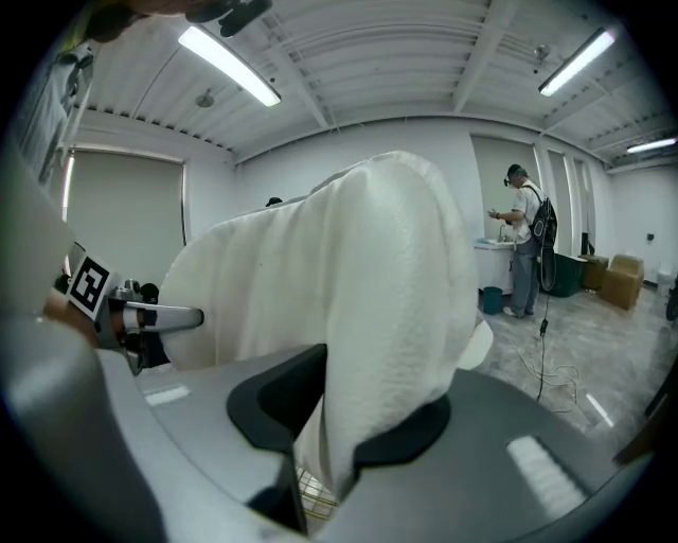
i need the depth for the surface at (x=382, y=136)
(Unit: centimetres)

The camera is 192.0 cm from the surface at (x=382, y=136).

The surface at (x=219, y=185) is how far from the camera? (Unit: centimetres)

It's about 223.9 cm away.

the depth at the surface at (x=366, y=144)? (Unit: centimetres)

Somewhere near 200.6 cm.

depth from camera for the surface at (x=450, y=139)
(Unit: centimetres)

168.0 cm or so.

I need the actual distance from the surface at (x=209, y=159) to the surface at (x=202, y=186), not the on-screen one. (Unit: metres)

Straight line: 0.499 m.

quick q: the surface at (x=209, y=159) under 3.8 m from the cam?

yes

